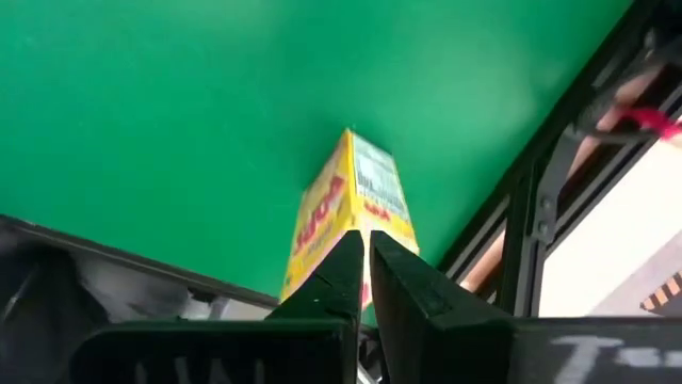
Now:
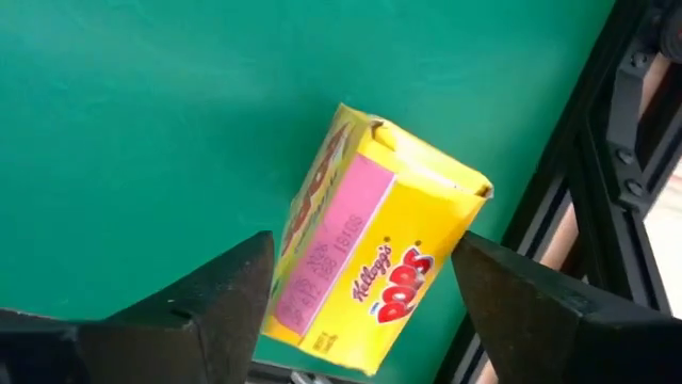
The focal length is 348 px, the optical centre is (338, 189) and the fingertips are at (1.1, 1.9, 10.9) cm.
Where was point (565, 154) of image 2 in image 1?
[514, 186]
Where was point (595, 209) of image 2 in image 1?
[516, 236]
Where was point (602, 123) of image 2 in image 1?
[540, 173]
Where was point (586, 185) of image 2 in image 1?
[517, 217]
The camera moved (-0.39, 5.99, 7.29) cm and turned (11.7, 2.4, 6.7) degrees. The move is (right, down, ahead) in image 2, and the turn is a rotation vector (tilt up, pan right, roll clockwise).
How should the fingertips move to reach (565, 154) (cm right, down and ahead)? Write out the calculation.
Match in image 1: (514, 186)
Lens distortion: small
With the camera's turn undone = (514, 186) rotated by (-11.7, -2.4, -6.7) degrees = (501, 237)
Disparity in y = 237 - 154 = 83 px
Pixels from centre = 237 - 189 = 48 px
Depth = (focal length * move down - pixels from centre * move ahead) / disparity = (348 * 5.99 - 48 * 7.29) / 83 = (2084.52 - 349.92) / 83 = 1734.6 / 83 = 20.9 cm
Right of the camera = (x - centre x) * depth / focal length = (565 - 338) * 20.9 / 348 = 13.6 cm
Down from the camera = (y - centre y) * depth / focal length = (154 - 189) * 20.9 / 348 = -2.1 cm
Offset = (right, down, depth) - fingertips = (13.6, -2.1, 20.9) - (1.1, 1.9, 10.9) = (12.5, -4.0, 10.0) cm
Would closing now pinch that exact spot? no
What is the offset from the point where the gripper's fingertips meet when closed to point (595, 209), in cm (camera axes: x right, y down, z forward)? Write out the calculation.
Match in image 1: (516, 236)
Lens distortion: small
With the camera's turn undone = (516, 236) rotated by (-11.7, -2.4, -6.7) degrees = (514, 288)
Disparity in x = 514 - 595 = -81 px
Pixels from centre = 514 - 338 = 176 px
Depth = (focal length * move right - pixels from centre * move ahead) / disparity = (348 * (-0.39) - 176 * 7.29) / (-81) = (-135.72 - 1283.04) / (-81) = -1418.76 / (-81) = 17.5 cm
Right of the camera: about 13.1 cm
Down from the camera: about 1.0 cm
Offset = (right, down, depth) - fingertips = (13.1, 1.0, 17.5) - (1.1, 1.9, 10.9) = (12.0, -0.9, 6.6) cm
Would closing now pinch that exact spot? no
